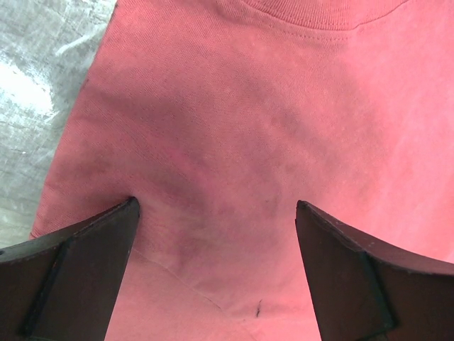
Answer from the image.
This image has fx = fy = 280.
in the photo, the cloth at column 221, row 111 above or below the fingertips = Above.
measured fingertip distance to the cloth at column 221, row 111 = 4.9 cm.
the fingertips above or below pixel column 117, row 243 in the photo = Above.
